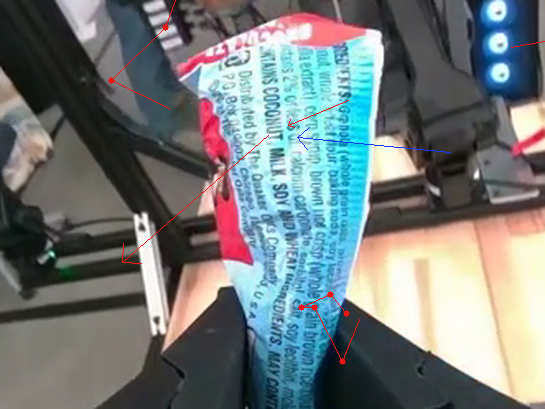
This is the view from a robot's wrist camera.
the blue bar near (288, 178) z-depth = 0.084m.
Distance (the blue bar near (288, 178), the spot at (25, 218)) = 0.758m.
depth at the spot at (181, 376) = 0.067m.
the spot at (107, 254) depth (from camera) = 0.809m.
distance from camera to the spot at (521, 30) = 1.811m.
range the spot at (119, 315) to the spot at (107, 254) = 1.201m.
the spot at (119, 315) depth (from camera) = 1.921m.
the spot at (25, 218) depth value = 0.751m.
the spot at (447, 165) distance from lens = 0.600m.
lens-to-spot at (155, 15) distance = 1.695m.
